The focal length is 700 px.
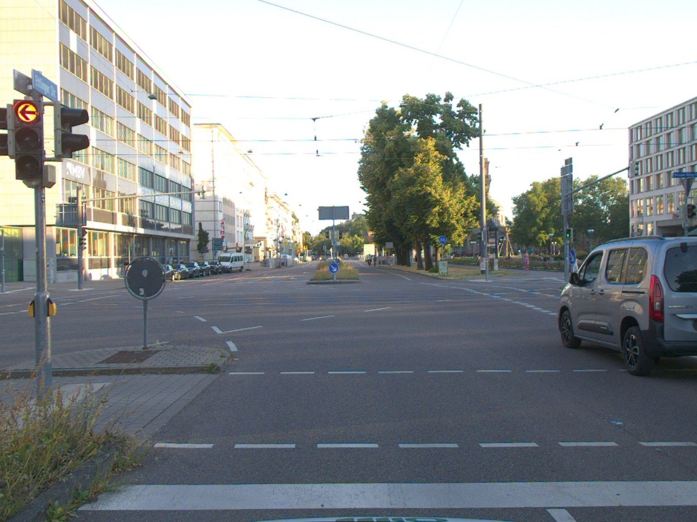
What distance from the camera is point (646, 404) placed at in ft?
25.2

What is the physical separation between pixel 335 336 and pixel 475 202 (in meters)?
49.1

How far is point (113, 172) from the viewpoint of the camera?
65.9 metres

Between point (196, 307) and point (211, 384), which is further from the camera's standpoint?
point (196, 307)

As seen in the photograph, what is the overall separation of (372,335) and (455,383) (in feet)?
18.5

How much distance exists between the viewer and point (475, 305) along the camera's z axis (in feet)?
68.4

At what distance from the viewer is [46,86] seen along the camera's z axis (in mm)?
7625

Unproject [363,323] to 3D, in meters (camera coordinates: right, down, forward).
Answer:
(0.35, 1.40, 16.58)

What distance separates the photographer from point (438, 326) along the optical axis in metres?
15.8

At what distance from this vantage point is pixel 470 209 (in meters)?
60.8

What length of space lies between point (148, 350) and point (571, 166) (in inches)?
1445

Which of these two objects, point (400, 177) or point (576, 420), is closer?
point (576, 420)

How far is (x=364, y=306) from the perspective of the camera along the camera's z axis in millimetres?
21098

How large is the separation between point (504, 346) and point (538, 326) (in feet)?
10.5

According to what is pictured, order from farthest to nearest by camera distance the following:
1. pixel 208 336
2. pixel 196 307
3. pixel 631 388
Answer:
pixel 196 307 > pixel 208 336 > pixel 631 388

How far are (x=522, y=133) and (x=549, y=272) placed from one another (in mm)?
30165

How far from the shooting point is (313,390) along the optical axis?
27.9 ft

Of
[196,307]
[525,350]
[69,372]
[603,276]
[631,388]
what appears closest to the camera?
[631,388]

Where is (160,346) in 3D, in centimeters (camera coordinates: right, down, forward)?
(-322, 139, 1210)

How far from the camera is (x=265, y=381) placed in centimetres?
909

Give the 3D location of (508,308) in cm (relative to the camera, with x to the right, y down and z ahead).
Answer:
(453, 128, 1992)

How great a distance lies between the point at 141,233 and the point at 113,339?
64.7m

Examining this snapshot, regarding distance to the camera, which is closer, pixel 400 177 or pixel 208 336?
pixel 208 336
